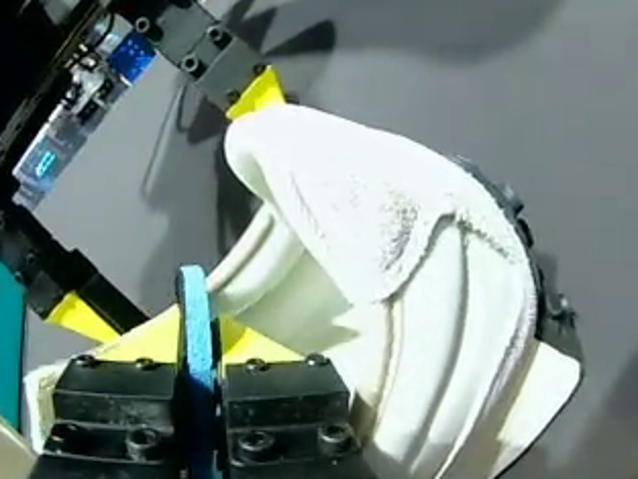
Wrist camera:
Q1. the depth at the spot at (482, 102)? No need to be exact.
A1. 21cm

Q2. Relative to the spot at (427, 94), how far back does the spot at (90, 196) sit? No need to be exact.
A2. 31cm

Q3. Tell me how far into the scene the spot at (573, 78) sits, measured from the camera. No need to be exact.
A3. 17cm

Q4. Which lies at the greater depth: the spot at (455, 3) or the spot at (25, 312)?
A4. the spot at (25, 312)

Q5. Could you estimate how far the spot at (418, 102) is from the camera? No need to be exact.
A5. 24cm

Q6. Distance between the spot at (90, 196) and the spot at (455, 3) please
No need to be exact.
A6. 52cm

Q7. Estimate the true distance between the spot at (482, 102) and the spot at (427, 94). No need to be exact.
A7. 4cm

